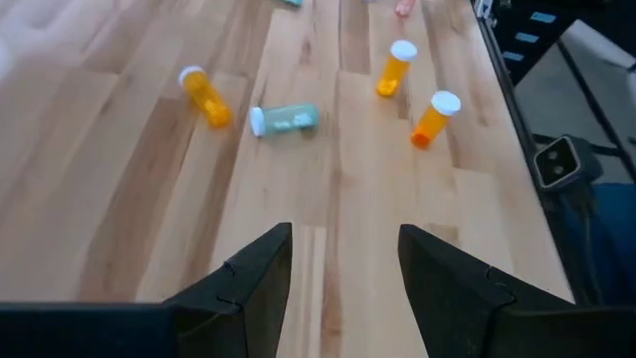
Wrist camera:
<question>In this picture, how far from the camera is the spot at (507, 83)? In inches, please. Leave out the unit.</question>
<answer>17.7</answer>
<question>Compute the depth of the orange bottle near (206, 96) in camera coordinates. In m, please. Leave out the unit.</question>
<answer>0.323</answer>
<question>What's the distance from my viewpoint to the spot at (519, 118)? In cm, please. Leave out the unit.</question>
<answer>41.4</answer>
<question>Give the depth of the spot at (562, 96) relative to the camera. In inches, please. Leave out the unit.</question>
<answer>82.4</answer>
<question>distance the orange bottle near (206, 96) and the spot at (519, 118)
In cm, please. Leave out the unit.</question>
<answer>37.6</answer>
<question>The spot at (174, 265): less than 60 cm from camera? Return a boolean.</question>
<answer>true</answer>
